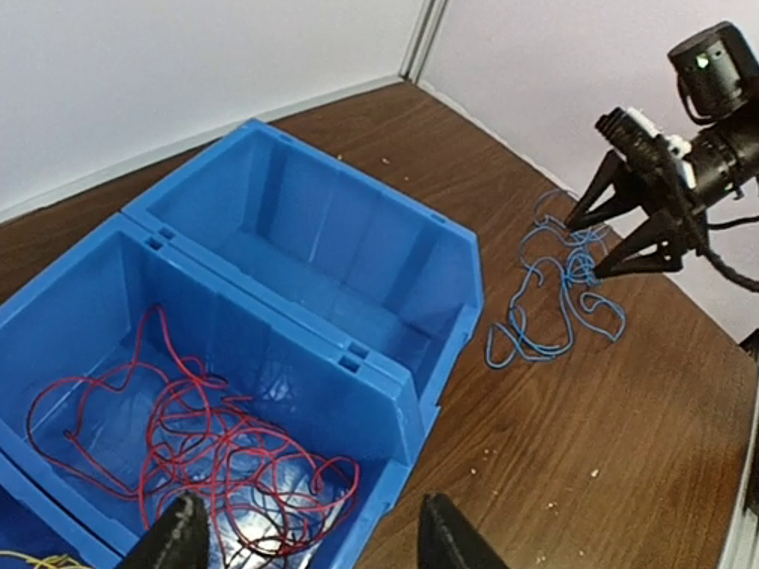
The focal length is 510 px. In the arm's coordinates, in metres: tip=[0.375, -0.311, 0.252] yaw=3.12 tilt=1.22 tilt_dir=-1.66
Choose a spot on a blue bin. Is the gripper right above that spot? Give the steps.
Blue bin: pixel (322, 242)
Going straight down, the gripper lands: below the picture
Offset right in the picture ≈ 0.044 m
Offset up in the picture ≈ 0.289 m
Picture right, in the arm's axes = (cos(yaw), sin(yaw)) = (cos(3.12), sin(3.12)) = (-1.000, 0.022)
Picture up, in the arm's axes = (-sin(yaw), cos(yaw)) = (-0.022, -1.000)
Move = offset right · picture right + offset up · picture up = 0.044 · (-1.000, 0.022) + 0.289 · (-0.022, -1.000) = (-0.050, -0.288) m
New position = tip + move = (0.375, -0.311) + (-0.050, -0.288) = (0.325, -0.599) m
Distance to move = √((-0.050)² + (-0.288)²) = 0.292 m
Lined up (within 0.02 m)? 0.292 ≥ 0.02, so no
